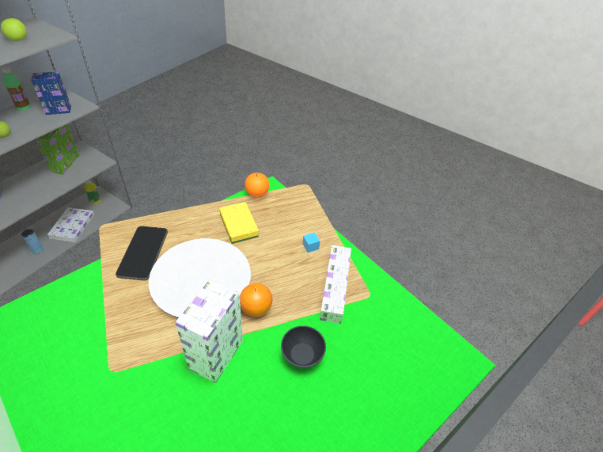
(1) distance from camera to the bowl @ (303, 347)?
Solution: 0.88 meters
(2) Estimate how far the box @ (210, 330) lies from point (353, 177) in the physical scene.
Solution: 2.10 meters
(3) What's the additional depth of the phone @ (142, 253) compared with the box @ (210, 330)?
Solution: 0.31 meters
